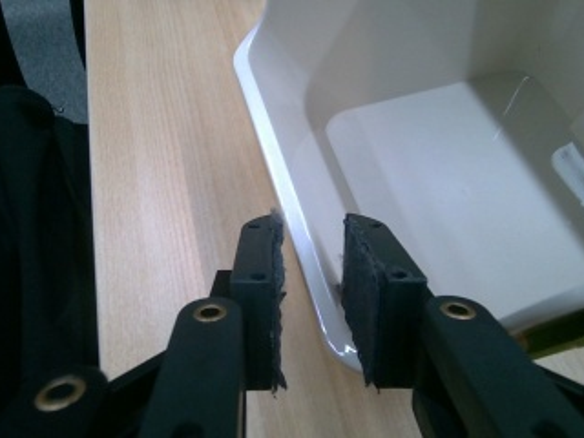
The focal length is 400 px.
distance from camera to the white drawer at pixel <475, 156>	0.197 meters
